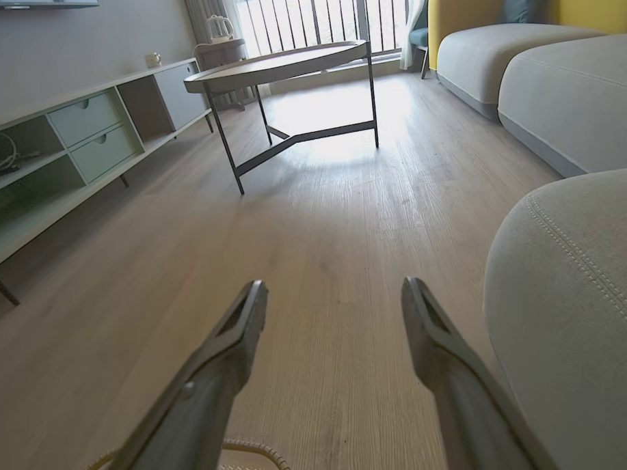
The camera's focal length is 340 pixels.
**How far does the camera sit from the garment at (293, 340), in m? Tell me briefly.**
I don't see the garment anywhere in the frame.

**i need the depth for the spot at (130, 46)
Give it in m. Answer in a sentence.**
From the look of it, the spot at (130, 46) is 2.20 m from the camera.

